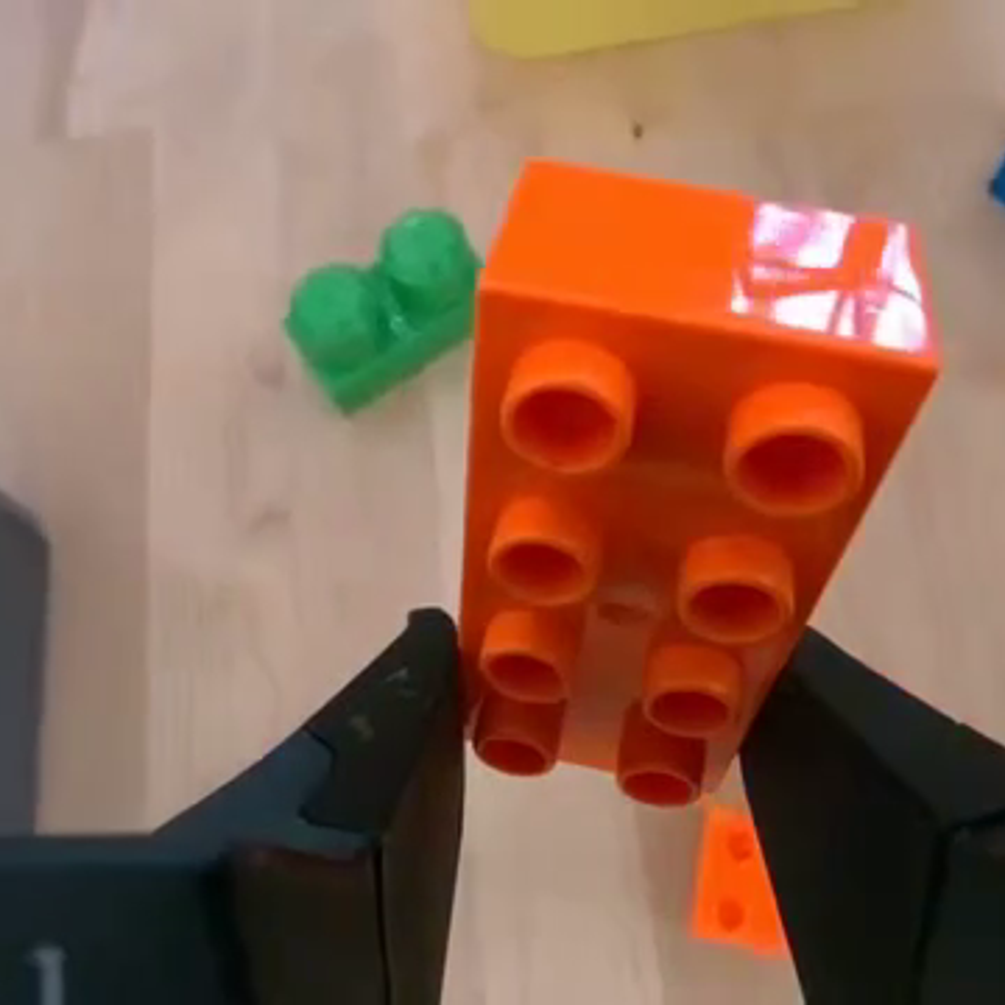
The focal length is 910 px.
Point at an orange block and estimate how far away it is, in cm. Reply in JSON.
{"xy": [690, 473], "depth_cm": 6.6}
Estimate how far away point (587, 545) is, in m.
0.070
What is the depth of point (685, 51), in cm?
32.1
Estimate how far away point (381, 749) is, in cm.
7.1
